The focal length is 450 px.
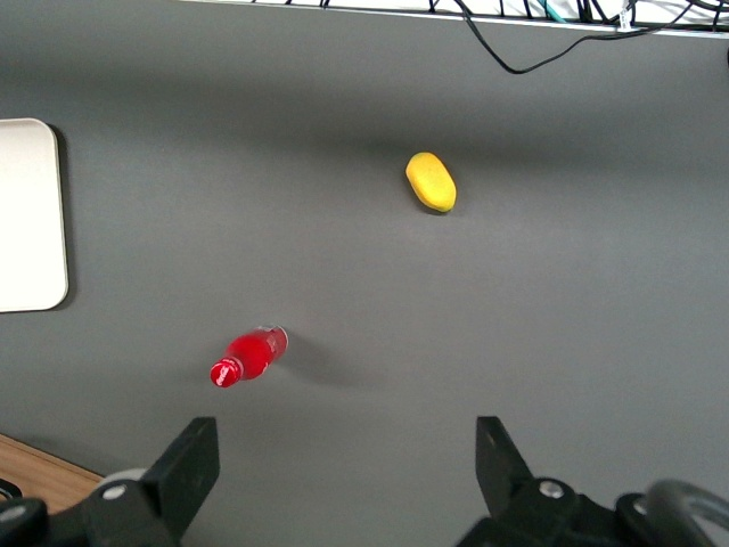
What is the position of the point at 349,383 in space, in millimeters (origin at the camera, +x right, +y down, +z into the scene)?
(-32, 162, 643)

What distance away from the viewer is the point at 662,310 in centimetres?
63.3

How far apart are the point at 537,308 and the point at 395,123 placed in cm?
32.2

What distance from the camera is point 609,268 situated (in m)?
0.626

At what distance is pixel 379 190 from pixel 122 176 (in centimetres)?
35.9

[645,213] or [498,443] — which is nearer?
[498,443]

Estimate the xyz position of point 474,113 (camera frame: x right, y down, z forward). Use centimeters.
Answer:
(14.1, -21.4, 61.9)

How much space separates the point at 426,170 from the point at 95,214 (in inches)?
18.30

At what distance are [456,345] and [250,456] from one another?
1.111 feet

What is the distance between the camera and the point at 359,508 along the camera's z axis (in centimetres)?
66.3

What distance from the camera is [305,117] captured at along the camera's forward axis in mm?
620

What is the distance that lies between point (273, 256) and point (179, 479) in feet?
1.739

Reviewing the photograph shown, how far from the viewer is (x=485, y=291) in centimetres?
63.0

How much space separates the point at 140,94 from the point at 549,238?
0.595 meters

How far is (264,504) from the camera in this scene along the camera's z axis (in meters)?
0.666

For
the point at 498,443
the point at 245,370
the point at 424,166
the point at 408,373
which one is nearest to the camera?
the point at 498,443

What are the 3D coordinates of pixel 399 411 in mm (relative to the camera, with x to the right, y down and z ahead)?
(40, 203, 645)

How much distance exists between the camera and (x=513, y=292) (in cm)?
63.0

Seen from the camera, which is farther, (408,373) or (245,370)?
(408,373)

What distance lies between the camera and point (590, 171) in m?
0.619

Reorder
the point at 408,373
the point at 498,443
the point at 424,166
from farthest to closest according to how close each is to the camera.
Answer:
the point at 408,373 → the point at 424,166 → the point at 498,443

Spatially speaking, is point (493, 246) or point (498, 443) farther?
point (493, 246)

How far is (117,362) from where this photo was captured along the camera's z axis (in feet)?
2.137
